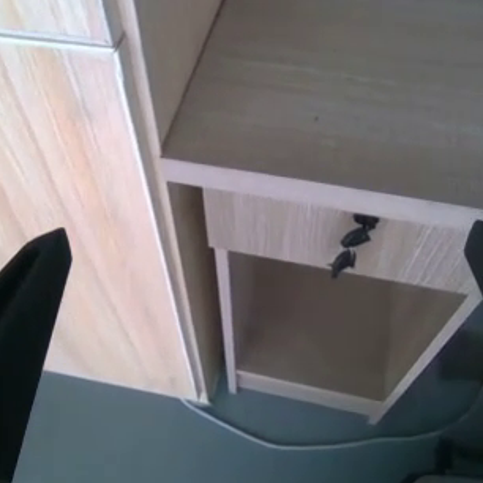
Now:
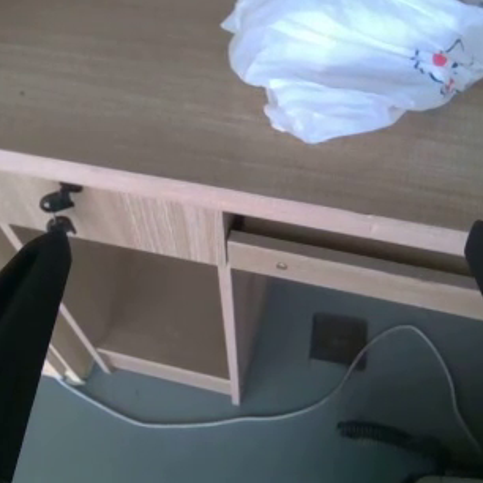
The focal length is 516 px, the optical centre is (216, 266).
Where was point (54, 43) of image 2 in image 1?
[327, 62]
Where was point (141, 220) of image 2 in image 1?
[427, 254]
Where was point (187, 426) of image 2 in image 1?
[323, 448]
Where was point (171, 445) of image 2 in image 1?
[310, 468]
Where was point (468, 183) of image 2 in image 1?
out of view
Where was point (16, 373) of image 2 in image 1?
on the gripper
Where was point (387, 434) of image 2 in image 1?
out of view
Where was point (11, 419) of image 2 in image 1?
on the gripper
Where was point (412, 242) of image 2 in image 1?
out of view
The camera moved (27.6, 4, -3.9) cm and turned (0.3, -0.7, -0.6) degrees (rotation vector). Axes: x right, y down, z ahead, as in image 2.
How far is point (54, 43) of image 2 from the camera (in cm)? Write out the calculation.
In image 1: (327, 62)
Lens distortion: small
With the camera's turn undone = (327, 62) rotated by (-0.3, 0.7, 0.6) degrees = (335, 66)
Shift in x = 335 - 54 = 281 px
Pixels from centre = 335 - 216 = 119 px
Depth = (focal length × move right - pixels from centre × move ahead) / shift = (516 × 27.6 - 119 × (-3.9)) / 281 = (14241.6 - (-464.1)) / 281 = 14705.7 / 281 = 52.3 cm
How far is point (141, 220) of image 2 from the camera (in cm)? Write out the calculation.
In image 1: (427, 254)
Lens distortion: small
With the camera's turn undone = (427, 254) rotated by (-0.3, 0.7, 0.6) degrees = (434, 259)
Shift in x = 434 - 141 = 293 px
Pixels from centre = 434 - 216 = 218 px
Depth = (focal length × move right - pixels from centre × move ahead) / shift = (516 × 27.6 - 218 × (-3.9)) / 293 = (14241.6 - (-850.2)) / 293 = 15091.8 / 293 = 51.5 cm
